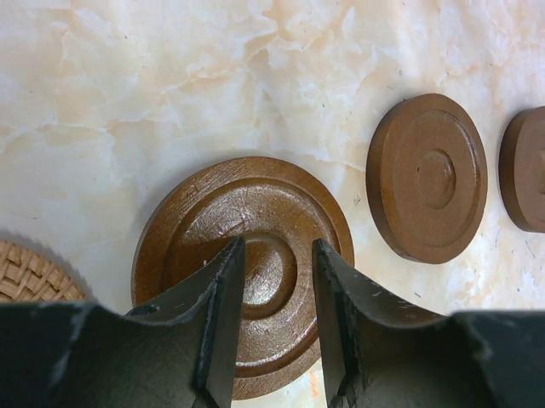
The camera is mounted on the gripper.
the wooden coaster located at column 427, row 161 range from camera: 21.3 cm
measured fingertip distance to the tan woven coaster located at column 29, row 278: 9.4 cm
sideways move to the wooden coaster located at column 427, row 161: 9.5 cm to the right
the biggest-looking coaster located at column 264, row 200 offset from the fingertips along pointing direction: 1.8 cm
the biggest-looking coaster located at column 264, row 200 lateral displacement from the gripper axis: 0.7 cm to the left
